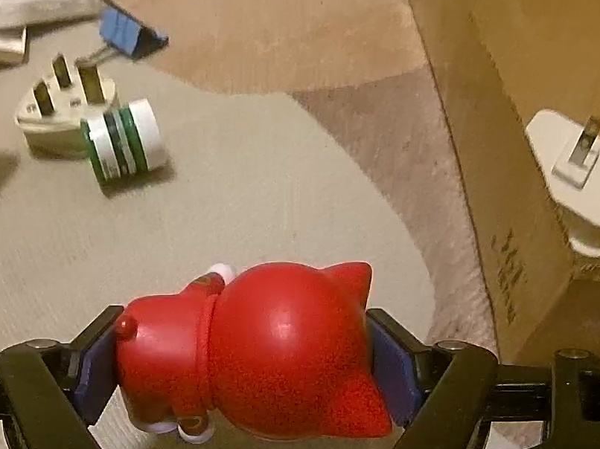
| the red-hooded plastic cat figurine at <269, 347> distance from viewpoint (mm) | 106 |
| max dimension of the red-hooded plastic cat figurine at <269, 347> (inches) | 2.2 |
